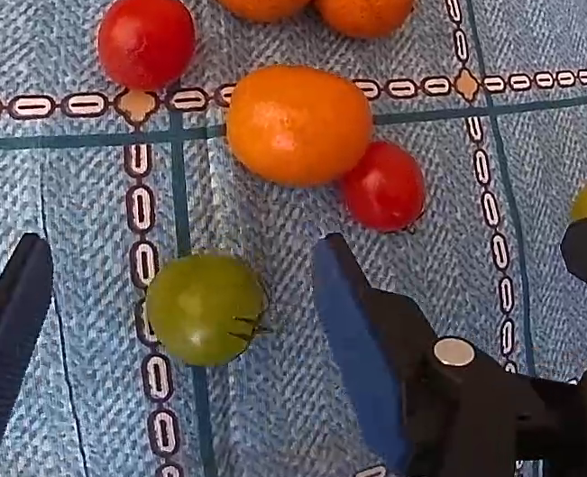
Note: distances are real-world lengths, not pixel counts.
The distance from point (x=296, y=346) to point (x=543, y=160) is thirteen centimetres.
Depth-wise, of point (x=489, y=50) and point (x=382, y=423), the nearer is point (x=382, y=423).
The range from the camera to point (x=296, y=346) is seventeen centimetres.
